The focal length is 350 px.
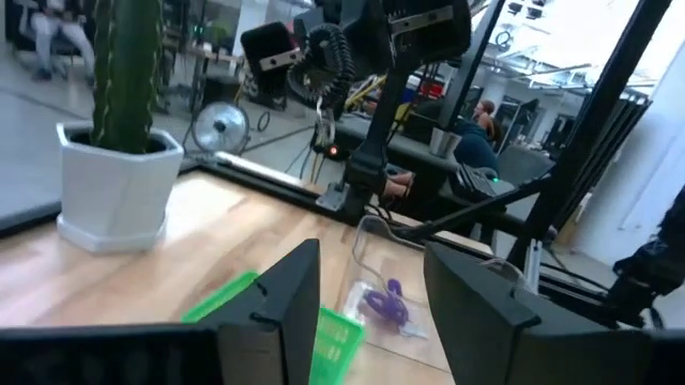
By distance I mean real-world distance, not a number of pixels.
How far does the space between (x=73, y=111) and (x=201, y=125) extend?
1.359 metres

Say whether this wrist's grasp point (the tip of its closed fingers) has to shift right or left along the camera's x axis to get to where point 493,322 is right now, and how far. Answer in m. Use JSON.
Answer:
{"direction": "right", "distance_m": 0.019}

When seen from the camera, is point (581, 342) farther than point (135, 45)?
No

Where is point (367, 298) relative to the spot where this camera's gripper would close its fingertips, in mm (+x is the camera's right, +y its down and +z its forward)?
(25, 143, 440)

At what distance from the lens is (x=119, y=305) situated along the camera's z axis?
1.256ft

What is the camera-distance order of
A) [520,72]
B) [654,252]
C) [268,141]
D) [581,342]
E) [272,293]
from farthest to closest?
[268,141], [520,72], [654,252], [272,293], [581,342]

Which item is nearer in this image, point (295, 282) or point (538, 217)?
point (295, 282)

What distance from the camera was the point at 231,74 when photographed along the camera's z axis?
356.9 cm

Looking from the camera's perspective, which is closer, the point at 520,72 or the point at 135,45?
the point at 135,45

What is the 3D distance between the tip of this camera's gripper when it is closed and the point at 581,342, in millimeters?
67

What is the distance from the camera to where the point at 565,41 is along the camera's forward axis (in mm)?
2734

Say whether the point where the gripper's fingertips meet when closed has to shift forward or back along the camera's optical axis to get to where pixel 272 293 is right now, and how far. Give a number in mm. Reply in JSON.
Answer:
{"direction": "back", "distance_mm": 39}

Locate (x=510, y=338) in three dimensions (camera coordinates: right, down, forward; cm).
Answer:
(3.0, 2.6, 6.2)

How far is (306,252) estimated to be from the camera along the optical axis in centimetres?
9.5

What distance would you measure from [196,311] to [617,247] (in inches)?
169.24

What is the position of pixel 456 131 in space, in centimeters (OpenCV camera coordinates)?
(33.0, -19.6, 103.1)

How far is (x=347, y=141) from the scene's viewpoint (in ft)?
3.087

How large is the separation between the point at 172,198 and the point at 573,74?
3.279 m

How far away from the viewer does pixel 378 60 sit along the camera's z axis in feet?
0.887

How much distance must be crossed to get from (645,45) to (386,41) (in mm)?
566

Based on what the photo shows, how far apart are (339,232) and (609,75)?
0.578m

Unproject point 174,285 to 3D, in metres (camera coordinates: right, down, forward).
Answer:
(-0.222, 0.115, 0.447)

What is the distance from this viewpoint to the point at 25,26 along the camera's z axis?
11.898 ft

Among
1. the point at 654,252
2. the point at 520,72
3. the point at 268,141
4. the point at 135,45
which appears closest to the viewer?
the point at 135,45

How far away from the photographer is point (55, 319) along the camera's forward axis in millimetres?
339

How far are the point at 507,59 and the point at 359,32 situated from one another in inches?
128.32

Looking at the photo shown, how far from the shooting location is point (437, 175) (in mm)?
1083
